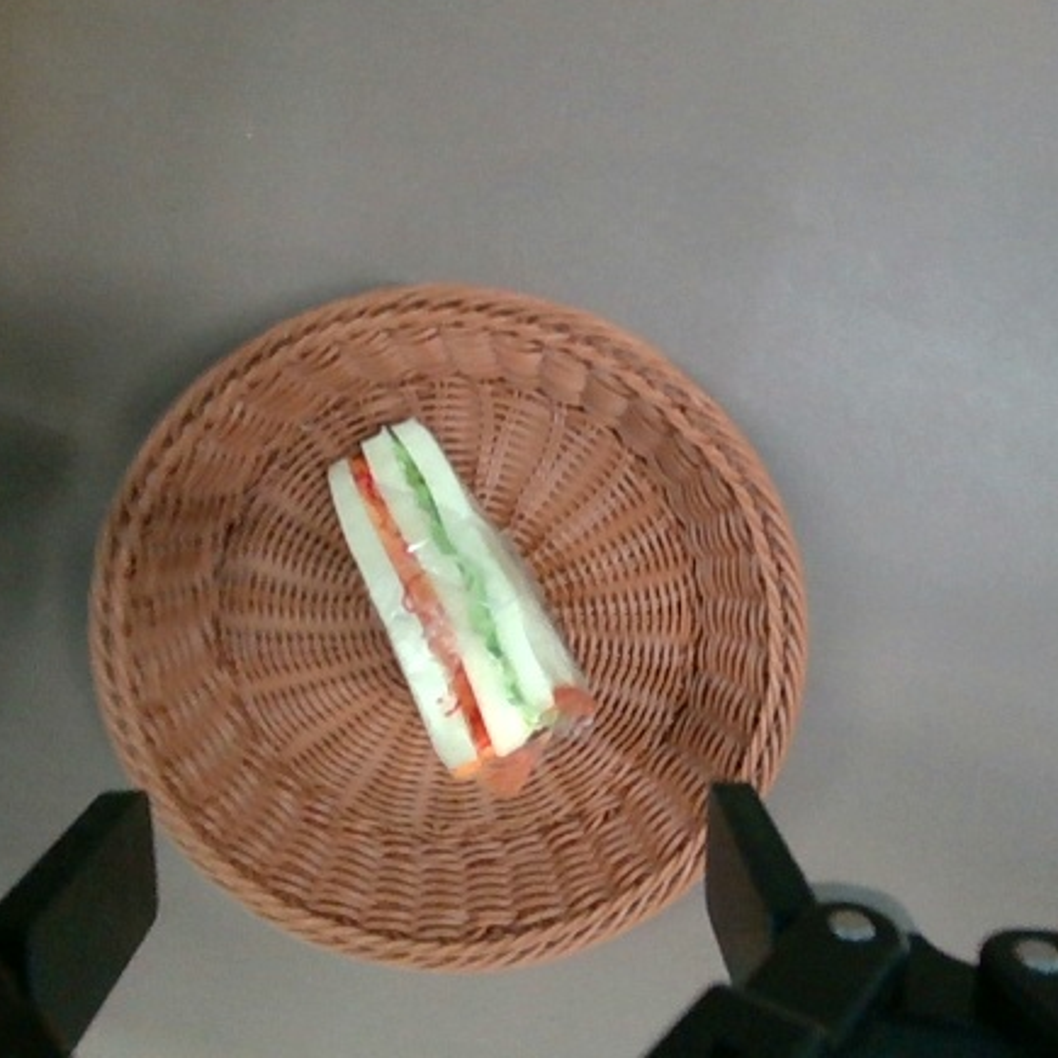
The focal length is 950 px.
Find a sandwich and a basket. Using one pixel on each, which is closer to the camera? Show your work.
Sandwich: at (492, 674), depth ≈ 32.3 cm
Basket: at (254, 694), depth ≈ 43.6 cm
Depths: 32.3 < 43.6
Closer to the camera: sandwich
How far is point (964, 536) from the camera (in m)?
0.44
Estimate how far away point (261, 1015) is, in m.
0.48
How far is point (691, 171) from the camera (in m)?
0.41
